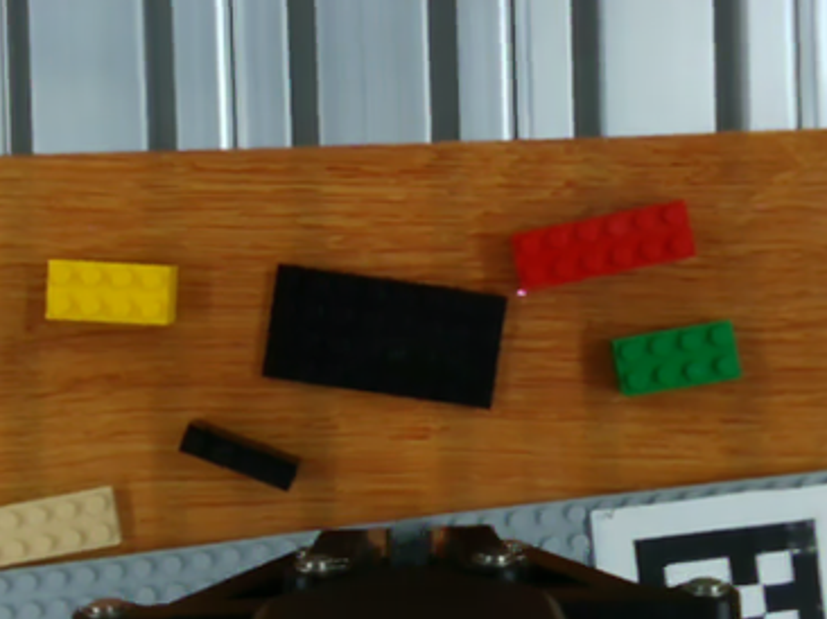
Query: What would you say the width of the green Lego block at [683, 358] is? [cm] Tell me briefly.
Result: The green Lego block at [683, 358] measures 1.5cm across.
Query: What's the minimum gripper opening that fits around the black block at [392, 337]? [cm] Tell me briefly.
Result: A gripper closing on the black block at [392, 337] needs an opening of about 3.1cm.
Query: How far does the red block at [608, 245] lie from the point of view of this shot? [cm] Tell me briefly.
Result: The range from the camera to the red block at [608, 245] is 27.4cm.
